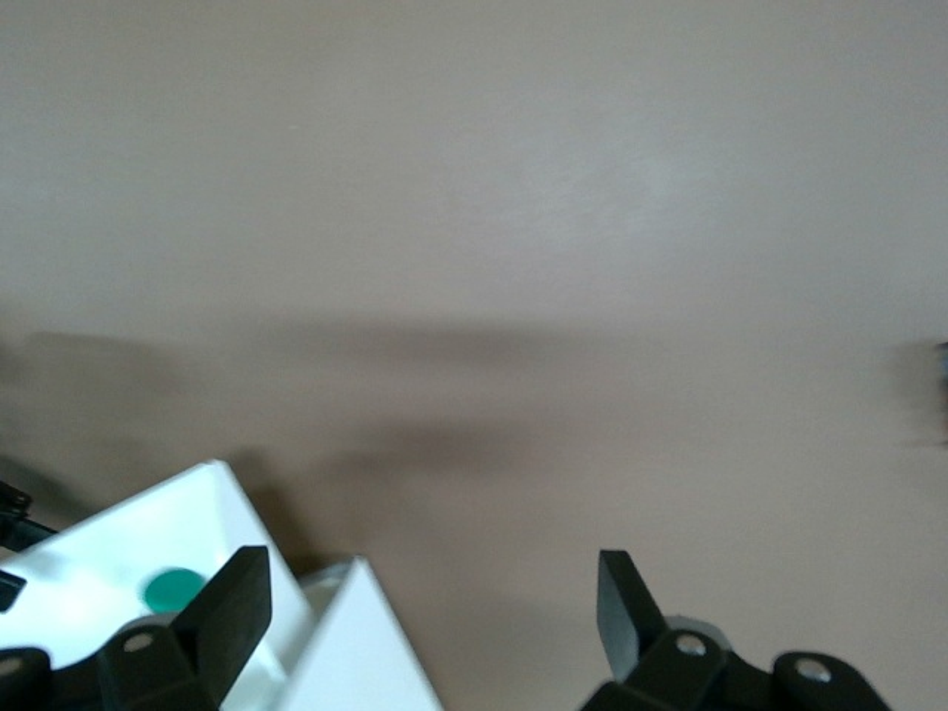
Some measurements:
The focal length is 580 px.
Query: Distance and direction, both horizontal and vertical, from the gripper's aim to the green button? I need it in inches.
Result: left: 8.1 / down: 5.3
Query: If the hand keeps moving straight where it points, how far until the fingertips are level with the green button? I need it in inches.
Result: 9.2
